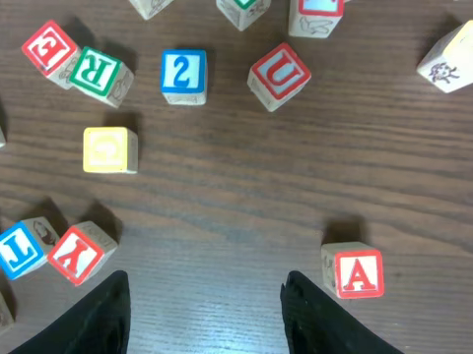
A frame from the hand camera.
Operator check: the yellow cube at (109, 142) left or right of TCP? left
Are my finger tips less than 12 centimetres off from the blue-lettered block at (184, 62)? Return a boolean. false
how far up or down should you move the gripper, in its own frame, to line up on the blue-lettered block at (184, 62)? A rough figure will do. up 5 centimetres
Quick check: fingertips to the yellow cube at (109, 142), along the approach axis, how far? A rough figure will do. 13 centimetres
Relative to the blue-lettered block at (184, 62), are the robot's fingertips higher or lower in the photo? lower
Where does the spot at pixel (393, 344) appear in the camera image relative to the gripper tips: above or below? below
